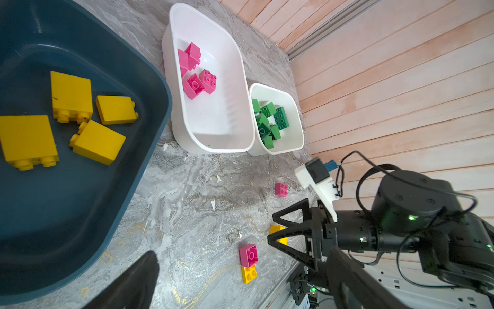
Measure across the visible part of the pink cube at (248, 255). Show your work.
True span ≈ 4.2 cm
Edges: (247, 245), (250, 266)
Apparent span = sqrt((250 - 247)^2 + (266 - 245)^2) = 21 px
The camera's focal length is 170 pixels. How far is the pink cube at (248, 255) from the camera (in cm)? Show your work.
Distance from the camera = focal length * true span / apparent span = 170 * 4.2 / 21 = 34.0 cm
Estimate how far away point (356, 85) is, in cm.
67.4
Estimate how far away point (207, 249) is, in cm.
30.8
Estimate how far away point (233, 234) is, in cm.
35.6
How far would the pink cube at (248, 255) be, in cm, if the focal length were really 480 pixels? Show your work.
Distance from the camera = focal length * true span / apparent span = 480 * 4.2 / 21 = 96.0 cm
